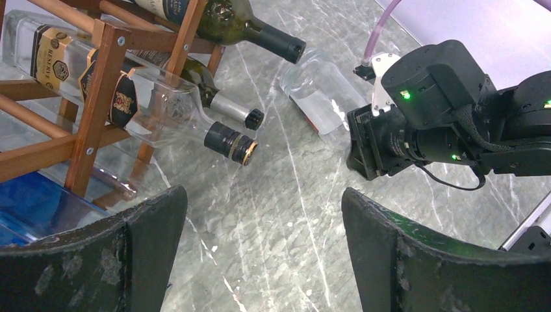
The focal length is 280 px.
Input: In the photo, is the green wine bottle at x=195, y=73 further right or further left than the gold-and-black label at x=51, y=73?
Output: right
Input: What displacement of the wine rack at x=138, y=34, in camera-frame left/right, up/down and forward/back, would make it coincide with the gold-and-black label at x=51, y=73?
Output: left 4.0 inches, down 1.1 inches and forward 1.0 inches
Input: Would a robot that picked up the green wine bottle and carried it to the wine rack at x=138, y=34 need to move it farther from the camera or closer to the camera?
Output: closer
